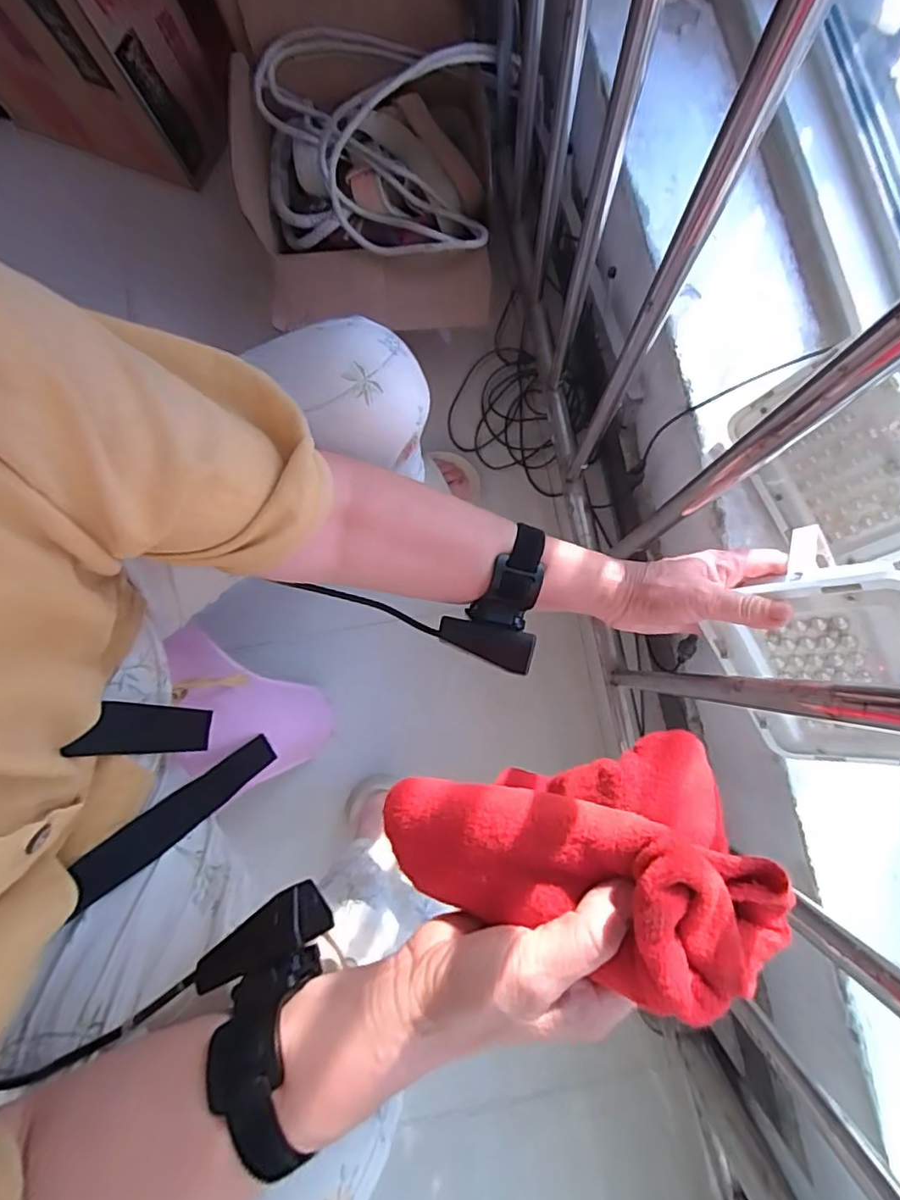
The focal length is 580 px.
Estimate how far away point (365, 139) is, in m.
0.70
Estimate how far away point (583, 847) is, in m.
0.23
